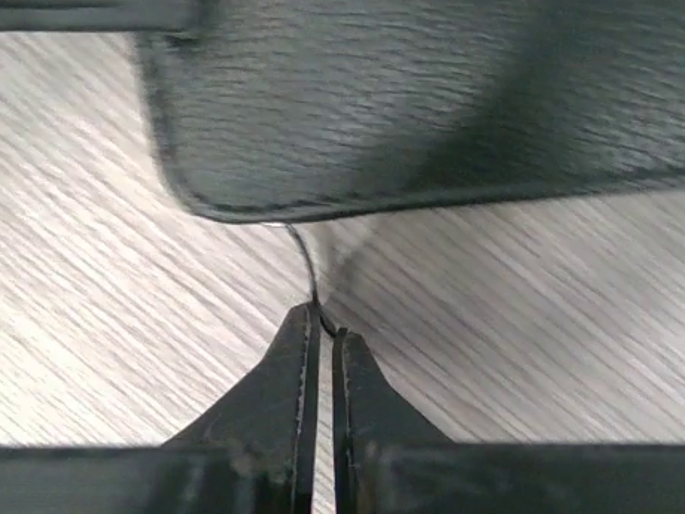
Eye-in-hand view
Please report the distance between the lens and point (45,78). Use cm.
15.8 centimetres
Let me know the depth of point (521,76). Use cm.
12.8 centimetres
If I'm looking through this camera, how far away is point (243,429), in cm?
8.7 centimetres
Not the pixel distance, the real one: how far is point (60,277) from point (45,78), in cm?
5.1 centimetres
